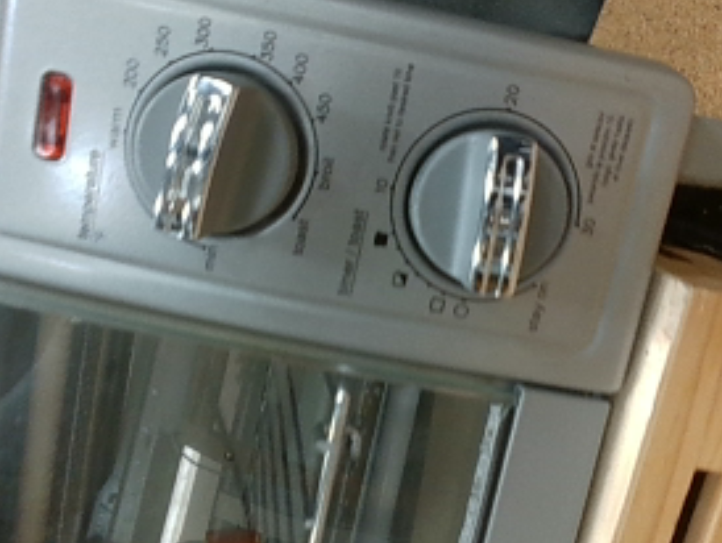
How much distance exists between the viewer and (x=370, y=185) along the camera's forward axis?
0.596ft

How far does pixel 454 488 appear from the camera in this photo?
0.206 meters

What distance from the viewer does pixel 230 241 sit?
0.607 ft

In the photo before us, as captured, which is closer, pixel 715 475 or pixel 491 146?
pixel 491 146

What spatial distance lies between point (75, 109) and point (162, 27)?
27 millimetres

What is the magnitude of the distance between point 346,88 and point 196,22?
0.036 meters

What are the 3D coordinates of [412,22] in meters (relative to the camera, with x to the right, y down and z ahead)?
(0.011, -0.054, 0.176)

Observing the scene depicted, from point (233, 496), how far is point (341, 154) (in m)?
0.092

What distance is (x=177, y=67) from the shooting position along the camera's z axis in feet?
0.586

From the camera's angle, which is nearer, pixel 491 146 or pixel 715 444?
pixel 491 146

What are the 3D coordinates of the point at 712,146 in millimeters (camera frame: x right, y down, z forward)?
(89, -32, 202)

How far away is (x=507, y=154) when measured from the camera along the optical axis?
165 mm

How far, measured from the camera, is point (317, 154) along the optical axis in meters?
0.180

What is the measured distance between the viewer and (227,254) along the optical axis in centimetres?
18.6

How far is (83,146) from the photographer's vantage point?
0.184m

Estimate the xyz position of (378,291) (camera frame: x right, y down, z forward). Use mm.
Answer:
(4, 5, 187)

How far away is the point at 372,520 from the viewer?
0.208 m

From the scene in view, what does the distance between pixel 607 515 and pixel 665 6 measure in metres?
0.246

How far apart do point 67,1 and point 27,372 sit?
0.295 feet

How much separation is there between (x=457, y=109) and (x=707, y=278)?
8.0 centimetres
